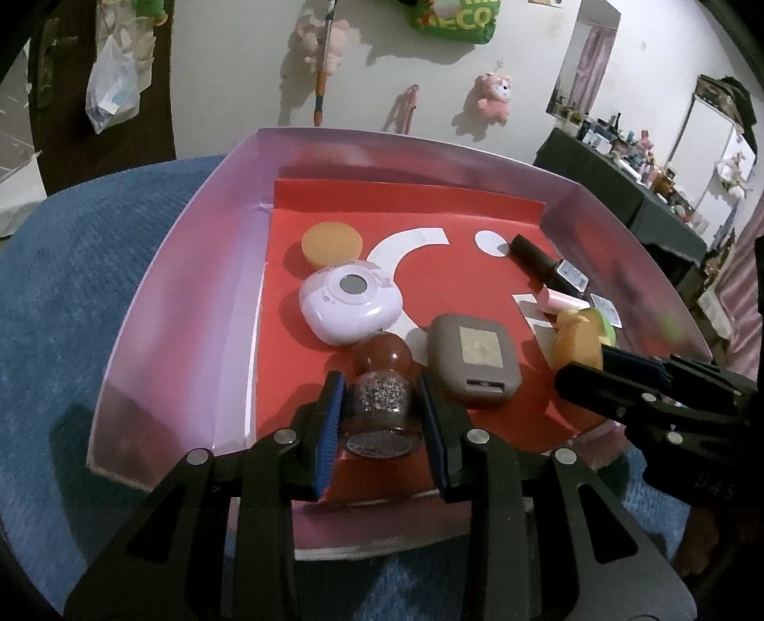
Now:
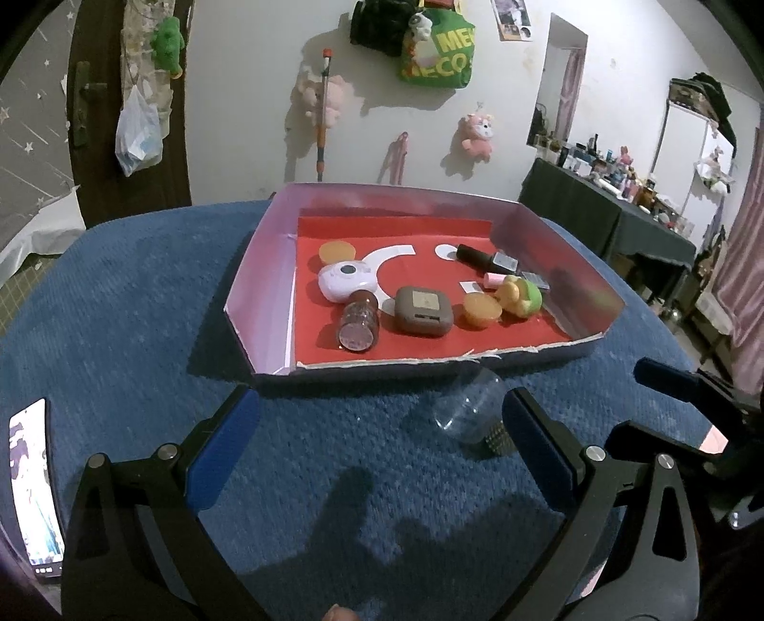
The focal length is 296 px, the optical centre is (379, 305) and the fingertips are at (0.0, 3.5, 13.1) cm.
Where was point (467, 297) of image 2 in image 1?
[532, 334]
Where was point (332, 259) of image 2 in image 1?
[325, 256]
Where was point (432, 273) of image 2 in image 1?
[474, 276]
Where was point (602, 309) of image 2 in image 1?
[672, 339]
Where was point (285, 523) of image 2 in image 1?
out of view
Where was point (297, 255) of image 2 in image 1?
[269, 242]
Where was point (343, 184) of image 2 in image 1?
[344, 132]
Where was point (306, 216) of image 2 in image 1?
[287, 178]
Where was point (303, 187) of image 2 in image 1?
[285, 135]
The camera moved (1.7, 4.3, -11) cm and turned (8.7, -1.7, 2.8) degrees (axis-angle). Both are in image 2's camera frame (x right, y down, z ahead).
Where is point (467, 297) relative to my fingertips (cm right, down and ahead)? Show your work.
Match in image 1: (532, 334)
Lens distortion: too large to triangulate
Estimated depth ~ 26.1 cm
Right of the camera ~ 8.1 cm
Down from the camera ~ -0.7 cm
From the fingertips = (right, down, depth) - fingertips = (8.1, -0.7, 26.1) - (0.0, 3.5, 13.1) = (8.1, -4.2, 13.0) cm
Would closing now pinch that exact spot? no
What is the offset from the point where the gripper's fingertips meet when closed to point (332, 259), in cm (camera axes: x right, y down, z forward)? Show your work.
Match in image 1: (325, 256)
Lens distortion: small
Without the rotation = (325, 256) rotated by (-8.7, 1.7, -2.8) degrees = (333, 304)
Parallax in y = 304 - 259 = 45 px
Pixels from centre = 304 - 305 = -1 px
Depth = (focal length * move down - pixels from centre * move ahead) / parallax = (296 * 4.3 - (-1) * (-11)) / 45 = (1272.8 - 11) / 45 = 1261.8 / 45 = 28.0 cm
Right of the camera = (x - centre x) * depth / focal length = (332 - 379) * 28.0 / 296 = -4.4 cm
Down from the camera = (y - centre y) * depth / focal length = (259 - 305) * 28.0 / 296 = -4.4 cm
From the fingertips = (right, down, depth) - fingertips = (-4.4, -4.4, 28.0) - (0.0, 3.5, 13.1) = (-4.4, -7.9, 14.9) cm
Would closing now pinch that exact spot? no
